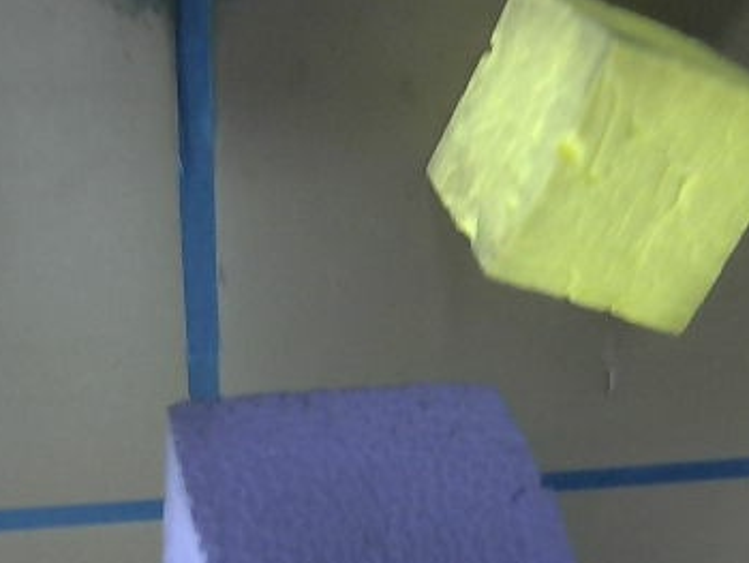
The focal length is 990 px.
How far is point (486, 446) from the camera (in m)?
0.154
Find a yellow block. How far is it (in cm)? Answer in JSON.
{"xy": [608, 155], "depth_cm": 22.5}
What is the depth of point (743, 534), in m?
0.391
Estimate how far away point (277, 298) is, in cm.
30.4
